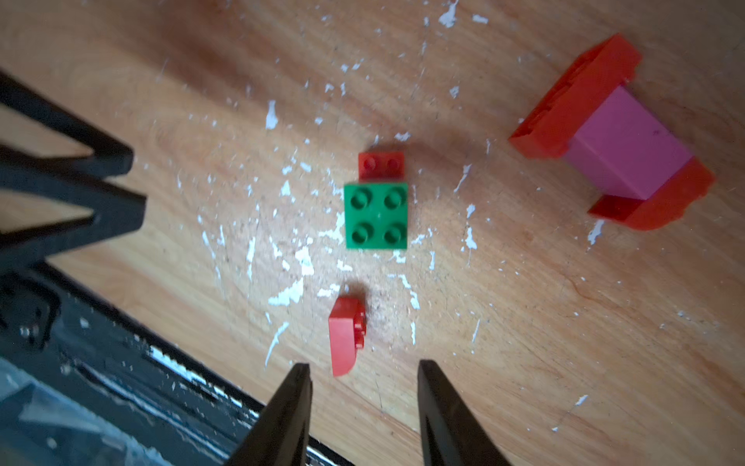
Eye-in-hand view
Prompt: Two claims: the small red lego brick at 347,326 is to the left of the lilac brick at 624,151, or the small red lego brick at 347,326 is to the right of the lilac brick at 624,151, from the camera's view. Which direction appears in the true claim: right or left?
a. left
b. right
Response: a.

Prompt: Which appears later when sweeping across the photo from left to right, the green brick at 376,211 or the lilac brick at 624,151?
a. the green brick
b. the lilac brick
Response: b.

